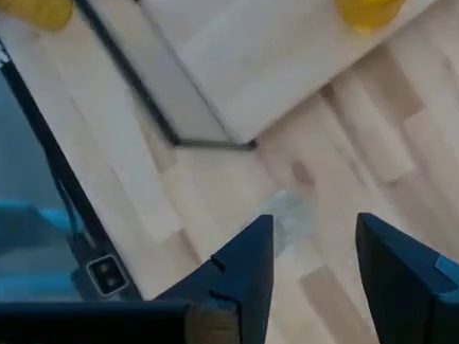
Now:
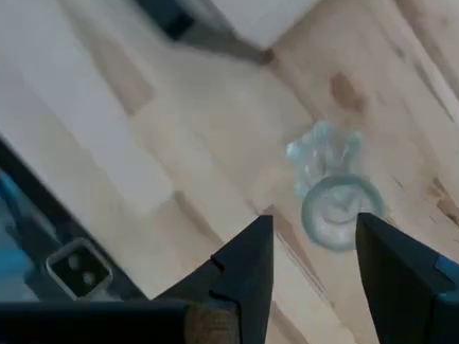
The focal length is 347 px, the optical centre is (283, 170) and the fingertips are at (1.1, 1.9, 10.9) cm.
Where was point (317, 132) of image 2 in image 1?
[280, 196]
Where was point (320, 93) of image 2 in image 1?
[285, 172]
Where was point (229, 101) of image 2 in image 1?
[221, 173]
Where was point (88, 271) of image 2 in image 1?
[112, 277]
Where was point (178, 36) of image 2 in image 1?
[178, 143]
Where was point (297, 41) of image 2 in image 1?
[272, 137]
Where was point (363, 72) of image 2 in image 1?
[313, 161]
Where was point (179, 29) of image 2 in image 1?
[176, 141]
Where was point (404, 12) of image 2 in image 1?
[342, 126]
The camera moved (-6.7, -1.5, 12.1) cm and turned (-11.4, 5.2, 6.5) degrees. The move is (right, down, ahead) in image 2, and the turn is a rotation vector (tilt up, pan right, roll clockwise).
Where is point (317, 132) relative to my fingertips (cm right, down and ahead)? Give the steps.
In image 1: (280, 196)
Lens distortion: small
Without the rotation = (280, 196) rotated by (11.4, -5.2, -6.5) degrees = (247, 129)
Shift in x = 247 − 317 = -70 px
Pixels from centre = 247 − 283 = -36 px
Depth = (focal length × move right − pixels from centre × move ahead) / shift = (347 × (-6.7) − (-36) × 12.1) / (-70) = (-2324.9 − (-435.6)) / (-70) = -1889.3 / (-70) = 27.0 cm
Right of the camera = (x − centre x) × depth / focal length = (317 − 283) × 27.0 / 347 = 2.6 cm
Down from the camera = (y − centre y) × depth / focal length = (132 − 170) × 27.0 / 347 = -3.0 cm
Offset = (right, down, depth) − fingertips = (2.6, -3.0, 27.0) − (1.1, 1.9, 10.9) = (1.5, -4.9, 16.1) cm
Between the fingers? no
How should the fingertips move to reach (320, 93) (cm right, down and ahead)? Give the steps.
In image 1: (285, 172)
Lens distortion: small
Without the rotation = (285, 172) rotated by (11.4, -5.2, -6.5) degrees = (249, 104)
Shift in x = 249 − 320 = -71 px
Pixels from centre = 249 − 283 = -34 px
Depth = (focal length × move right − pixels from centre × move ahead) / shift = (347 × (-6.7) − (-34) × 12.1) / (-71) = (-2324.9 − (-411.4)) / (-71) = -1913.5 / (-71) = 27.0 cm
Right of the camera = (x − centre x) × depth / focal length = (320 − 283) × 27.0 / 347 = 2.9 cm
Down from the camera = (y − centre y) × depth / focal length = (93 − 170) × 27.0 / 347 = -6.0 cm
Offset = (right, down, depth) − fingertips = (2.9, -6.0, 27.0) − (1.1, 1.9, 10.9) = (1.8, -7.9, 16.1) cm
Between the fingers? no
